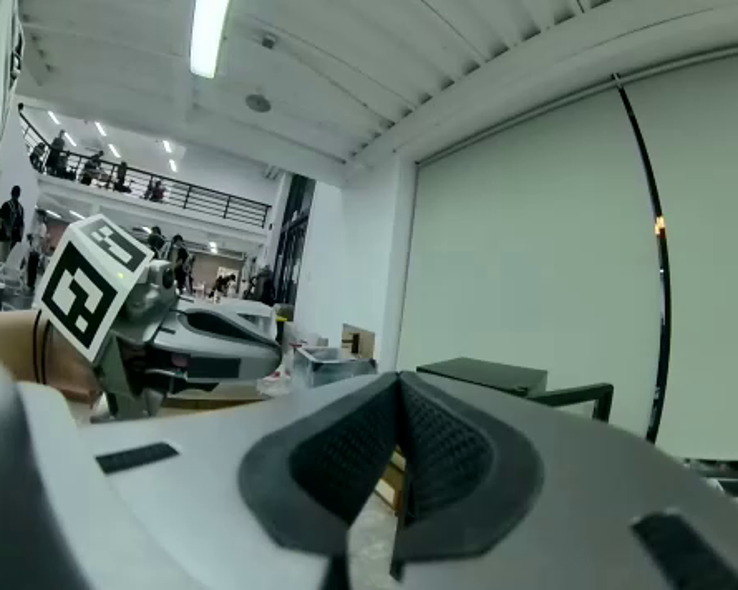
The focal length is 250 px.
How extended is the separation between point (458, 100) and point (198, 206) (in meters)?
7.44

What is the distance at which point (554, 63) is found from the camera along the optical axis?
0.81 meters

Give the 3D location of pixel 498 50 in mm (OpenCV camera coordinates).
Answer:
(845, -1631, 1056)

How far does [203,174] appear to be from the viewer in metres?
6.08

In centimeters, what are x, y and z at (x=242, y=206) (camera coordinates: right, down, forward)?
(-379.6, -250.1, 680.7)

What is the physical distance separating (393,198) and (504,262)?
1179 millimetres

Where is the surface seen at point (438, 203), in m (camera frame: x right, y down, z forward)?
(0.572, -0.755, 1.913)

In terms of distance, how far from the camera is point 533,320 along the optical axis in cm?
124.1

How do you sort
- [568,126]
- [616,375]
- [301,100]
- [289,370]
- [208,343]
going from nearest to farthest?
1. [208,343]
2. [616,375]
3. [568,126]
4. [301,100]
5. [289,370]

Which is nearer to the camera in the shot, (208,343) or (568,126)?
(208,343)

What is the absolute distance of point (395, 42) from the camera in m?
1.16

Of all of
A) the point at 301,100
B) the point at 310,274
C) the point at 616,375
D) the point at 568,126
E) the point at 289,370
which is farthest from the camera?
the point at 310,274

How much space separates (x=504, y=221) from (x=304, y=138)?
237.4 cm

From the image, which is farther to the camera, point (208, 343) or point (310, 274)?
point (310, 274)

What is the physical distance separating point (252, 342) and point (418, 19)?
1.90m

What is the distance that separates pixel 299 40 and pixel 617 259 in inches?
94.70

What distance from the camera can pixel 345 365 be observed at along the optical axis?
1889mm

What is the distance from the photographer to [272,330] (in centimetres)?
297.7

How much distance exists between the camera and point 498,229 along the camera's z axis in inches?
57.23

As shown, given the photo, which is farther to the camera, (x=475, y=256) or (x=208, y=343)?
(x=475, y=256)

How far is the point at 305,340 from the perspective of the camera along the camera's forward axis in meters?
3.34

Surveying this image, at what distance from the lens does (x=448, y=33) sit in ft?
3.35

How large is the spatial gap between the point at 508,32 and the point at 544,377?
1.95 metres
